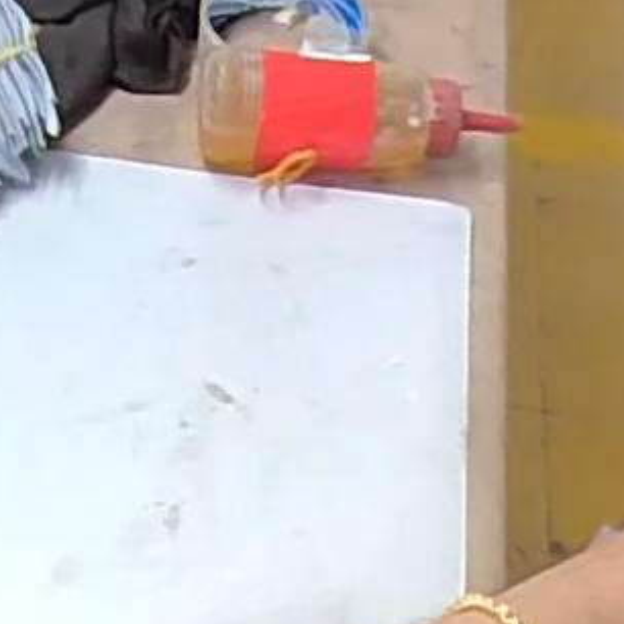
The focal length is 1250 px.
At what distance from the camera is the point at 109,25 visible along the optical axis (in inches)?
23.48

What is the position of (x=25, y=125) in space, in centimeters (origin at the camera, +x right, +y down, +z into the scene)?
(-12.0, -7.8, 51.6)

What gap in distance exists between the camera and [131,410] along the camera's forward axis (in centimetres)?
45.8

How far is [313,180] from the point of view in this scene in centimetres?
54.9

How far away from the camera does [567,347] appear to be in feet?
5.204

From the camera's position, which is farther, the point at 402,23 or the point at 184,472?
the point at 402,23

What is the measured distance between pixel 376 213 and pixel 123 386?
14.4 centimetres

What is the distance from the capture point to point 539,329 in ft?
5.216

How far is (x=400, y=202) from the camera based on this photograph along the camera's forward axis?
1.795 ft

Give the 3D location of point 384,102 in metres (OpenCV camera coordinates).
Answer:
(0.031, -0.089, 0.537)

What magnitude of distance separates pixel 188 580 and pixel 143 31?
10.92 inches

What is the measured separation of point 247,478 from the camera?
0.443 m

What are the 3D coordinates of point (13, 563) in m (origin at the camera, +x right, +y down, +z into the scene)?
(-0.097, 0.082, 0.402)

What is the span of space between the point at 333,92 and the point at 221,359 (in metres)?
0.133

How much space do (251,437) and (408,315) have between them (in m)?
0.091

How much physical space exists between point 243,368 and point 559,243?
1.270 m

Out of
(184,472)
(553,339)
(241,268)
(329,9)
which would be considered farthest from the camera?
(553,339)

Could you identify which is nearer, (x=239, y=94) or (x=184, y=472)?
(x=184, y=472)

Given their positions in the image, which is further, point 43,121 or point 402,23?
point 402,23

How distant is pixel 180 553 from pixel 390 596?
70 mm

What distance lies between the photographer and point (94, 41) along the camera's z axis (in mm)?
593

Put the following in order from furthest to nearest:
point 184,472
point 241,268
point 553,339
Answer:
point 553,339 → point 241,268 → point 184,472

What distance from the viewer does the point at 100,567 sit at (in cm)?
40.9
